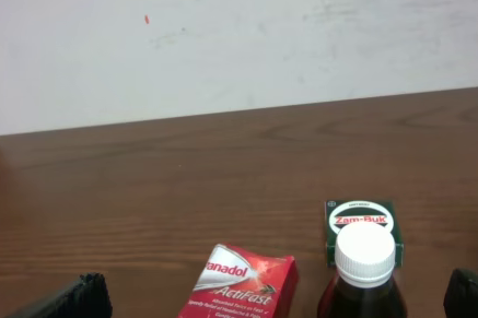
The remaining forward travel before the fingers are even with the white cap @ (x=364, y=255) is 7 cm.
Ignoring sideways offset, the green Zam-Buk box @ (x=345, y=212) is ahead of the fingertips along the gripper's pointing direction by 20 cm.
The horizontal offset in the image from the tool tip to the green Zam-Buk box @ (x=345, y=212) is 7 cm right.
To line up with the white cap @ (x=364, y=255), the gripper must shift right.
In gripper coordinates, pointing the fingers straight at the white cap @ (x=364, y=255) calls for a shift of 5 cm right and 5 cm down.
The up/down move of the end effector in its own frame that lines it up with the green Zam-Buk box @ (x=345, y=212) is 11 cm down.
